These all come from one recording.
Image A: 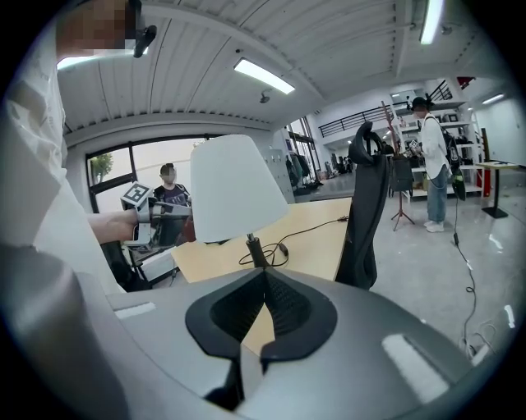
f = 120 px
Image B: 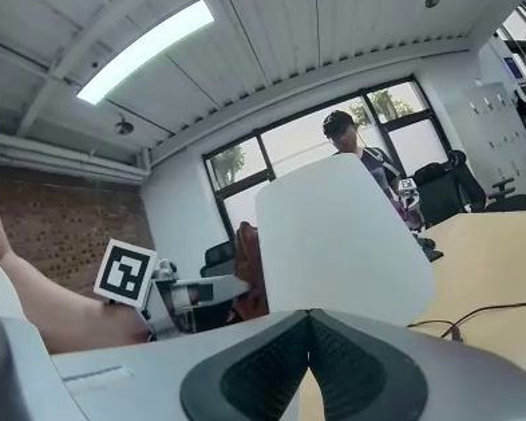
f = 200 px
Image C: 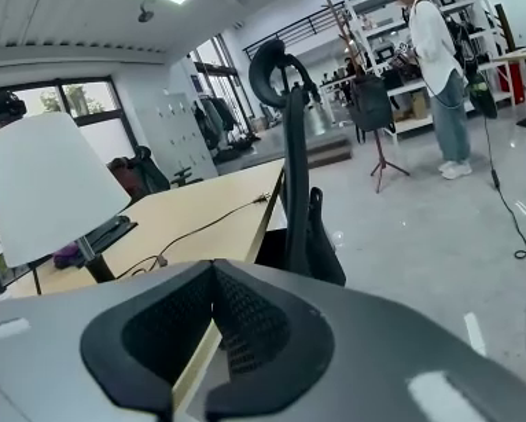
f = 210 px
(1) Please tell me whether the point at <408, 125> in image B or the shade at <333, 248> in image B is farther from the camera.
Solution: the point at <408, 125> in image B
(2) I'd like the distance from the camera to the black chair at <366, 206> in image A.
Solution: 407 millimeters
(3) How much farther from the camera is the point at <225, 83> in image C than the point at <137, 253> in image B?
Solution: 4266 millimeters
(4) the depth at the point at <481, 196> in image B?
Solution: 1244 millimeters
